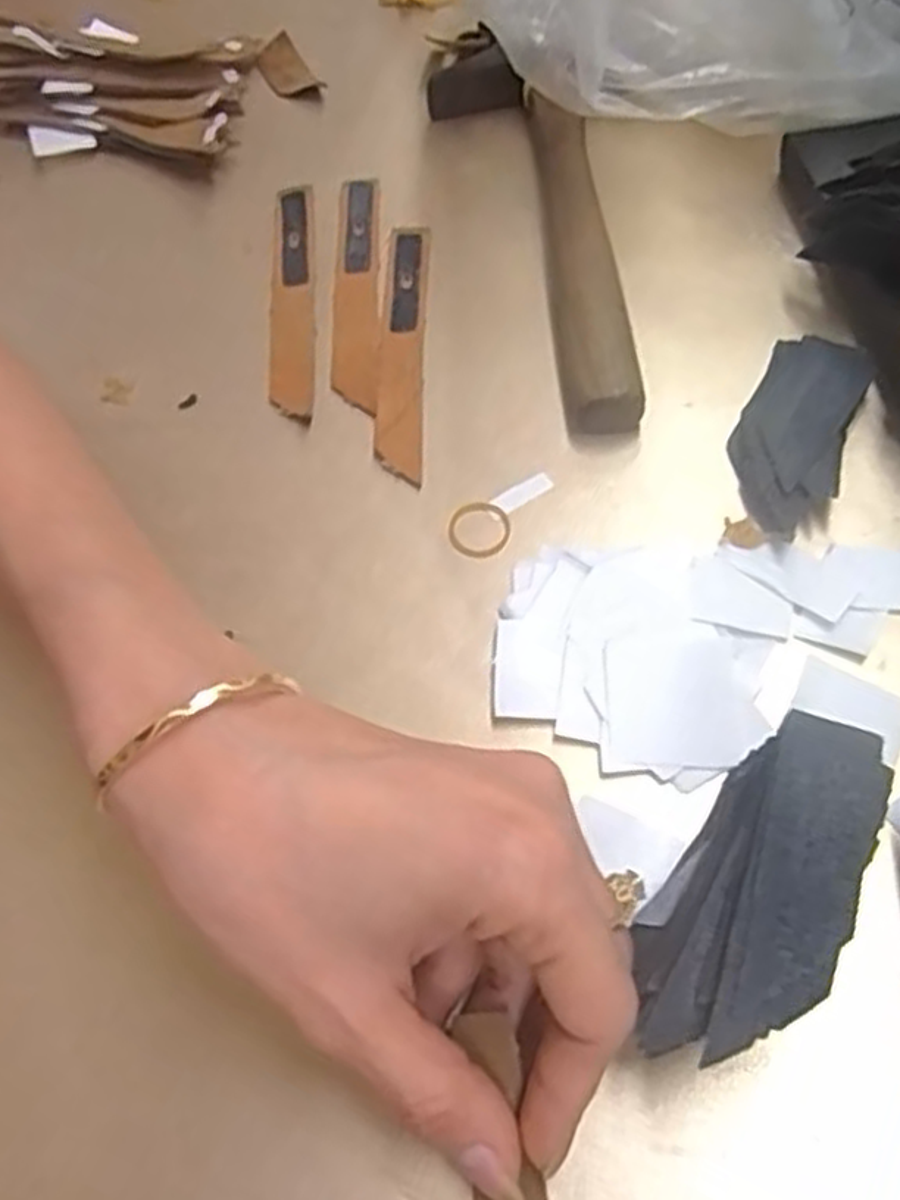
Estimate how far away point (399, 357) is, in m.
0.359
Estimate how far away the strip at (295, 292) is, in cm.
37.7
